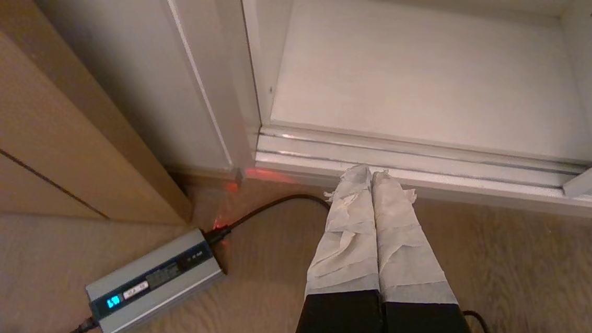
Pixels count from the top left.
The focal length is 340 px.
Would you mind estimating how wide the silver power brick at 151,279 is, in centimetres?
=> 10.0 centimetres.
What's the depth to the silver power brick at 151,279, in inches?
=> 23.8 inches.
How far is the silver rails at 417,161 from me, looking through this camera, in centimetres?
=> 74.2 centimetres.
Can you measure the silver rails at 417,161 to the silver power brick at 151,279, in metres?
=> 0.571 metres.
